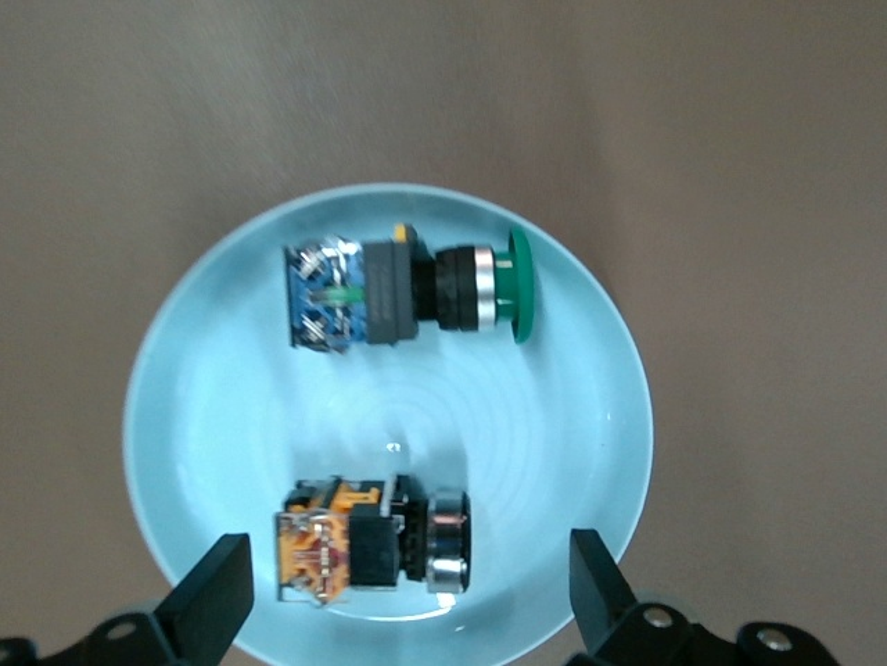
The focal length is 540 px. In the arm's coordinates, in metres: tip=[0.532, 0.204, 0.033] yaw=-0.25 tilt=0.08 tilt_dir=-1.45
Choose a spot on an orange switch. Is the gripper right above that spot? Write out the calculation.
Orange switch: pixel (369, 541)
Spot straight below the gripper: (416, 499)
Error right in the image ≈ -0.016 m
Error up in the image ≈ -0.009 m
Image right, in the arm's axes = (cos(yaw), sin(yaw)) = (cos(-0.25), sin(-0.25)) = (0.969, -0.247)
Image up, in the arm's axes = (-sin(yaw), cos(yaw)) = (0.247, 0.969)
Move = error right × image right + error up × image up = -0.016 × (0.969, -0.247) + (-0.009) × (0.247, 0.969) = (-0.018, -0.005) m
New position = tip + move = (0.532, 0.204) + (-0.018, -0.005) = (0.514, 0.199) m
Length of the move = √((-0.018)² + (-0.005)²) = 0.019 m
Lined up (within 0.02 m)? 0.019 < 0.02, so yes
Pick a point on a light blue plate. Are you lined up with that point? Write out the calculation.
Light blue plate: pixel (556, 430)
Spot straight below the gripper: (416, 499)
Error right in the image ≈ 0.054 m
Error up in the image ≈ 0.017 m
Image right, in the arm's axes = (cos(yaw), sin(yaw)) = (cos(-0.25), sin(-0.25)) = (0.969, -0.247)
Image up, in the arm's axes = (-sin(yaw), cos(yaw)) = (0.247, 0.969)
Move = error right × image right + error up × image up = 0.054 × (0.969, -0.247) + 0.017 × (0.247, 0.969) = (0.057, 0.003) m
New position = tip + move = (0.532, 0.204) + (0.057, 0.003) = (0.589, 0.207) m
Length of the move = √(0.057² + 0.003²) = 0.057 m
Lined up (within 0.02 m)? 0.057 ≥ 0.02, so no
